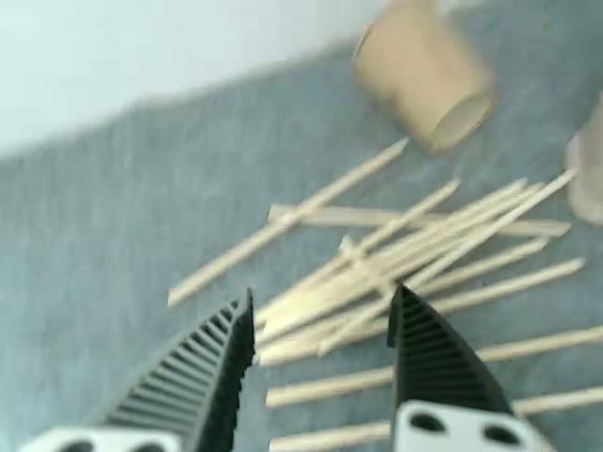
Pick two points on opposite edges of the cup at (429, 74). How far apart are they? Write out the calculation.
True size ≈ 10.4 cm
Edges: (375, 20), (480, 124)
Apparent size = sqrt((480 - 375)^2 + (124 - 20)^2) = 148 px
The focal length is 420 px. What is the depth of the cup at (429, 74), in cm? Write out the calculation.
Depth = focal length * true size / apparent size = 420 * 10.4 / 148 = 29.5 cm
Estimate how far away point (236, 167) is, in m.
0.342
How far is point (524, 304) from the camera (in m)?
0.245
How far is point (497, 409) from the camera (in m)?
0.079
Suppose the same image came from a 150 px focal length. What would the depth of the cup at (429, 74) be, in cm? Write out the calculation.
Depth = focal length * true size / apparent size = 150 * 10.4 / 148 = 10.5 cm
